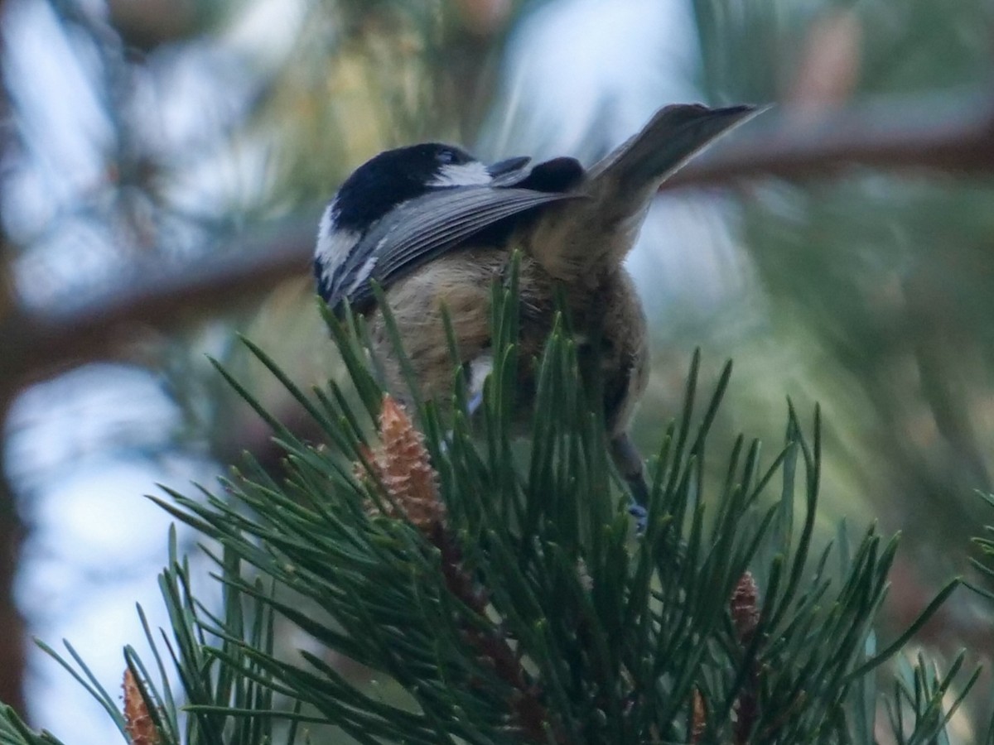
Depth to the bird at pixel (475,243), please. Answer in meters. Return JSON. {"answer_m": 0.392}
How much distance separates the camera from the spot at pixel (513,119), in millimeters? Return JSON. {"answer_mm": 500}
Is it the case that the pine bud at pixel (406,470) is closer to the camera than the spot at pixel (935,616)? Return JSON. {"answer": true}
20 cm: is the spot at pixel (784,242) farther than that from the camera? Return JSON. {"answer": true}
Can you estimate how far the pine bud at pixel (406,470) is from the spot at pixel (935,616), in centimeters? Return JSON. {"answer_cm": 13.9}
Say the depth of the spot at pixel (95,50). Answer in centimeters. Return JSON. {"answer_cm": 49.7}
